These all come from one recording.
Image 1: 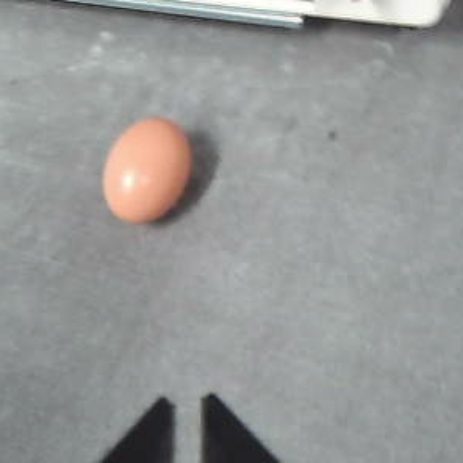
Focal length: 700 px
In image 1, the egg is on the left.
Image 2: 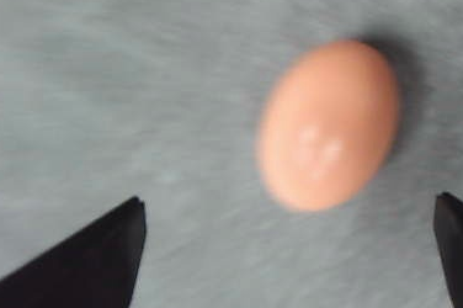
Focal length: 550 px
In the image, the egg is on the right.
